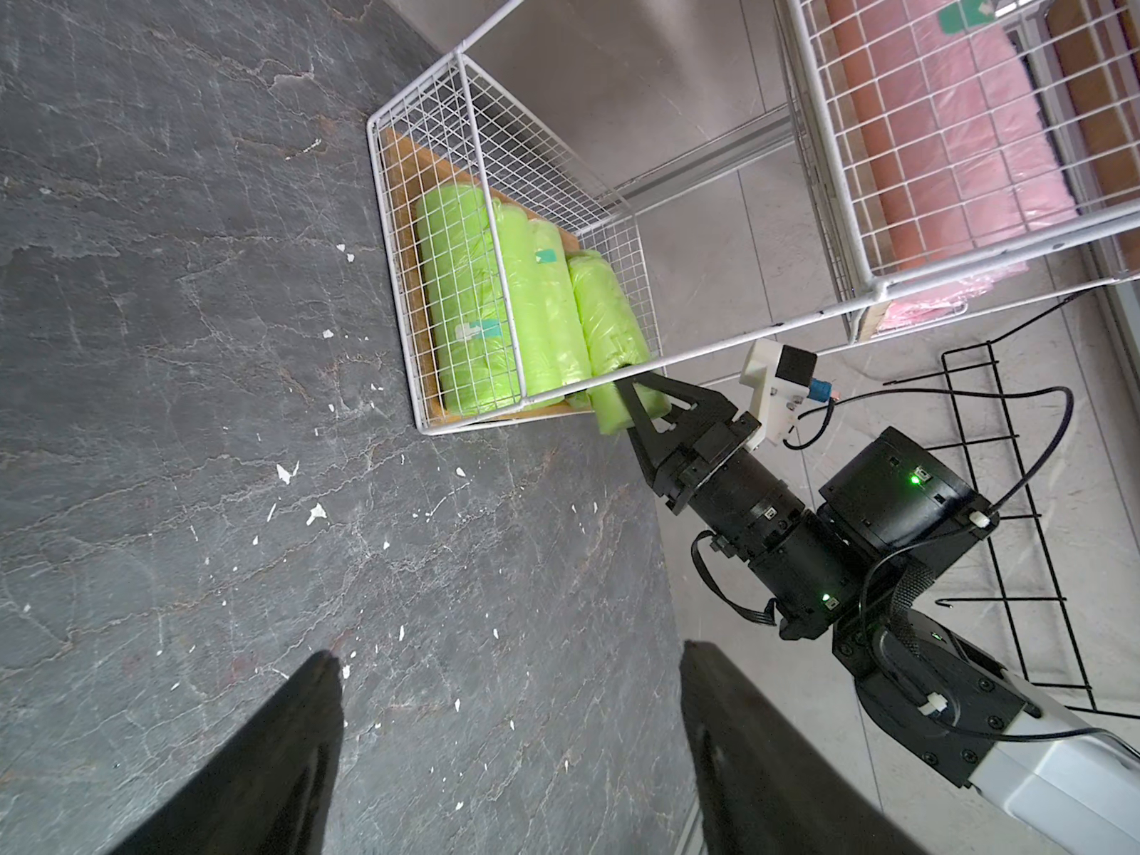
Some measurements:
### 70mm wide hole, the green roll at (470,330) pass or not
yes

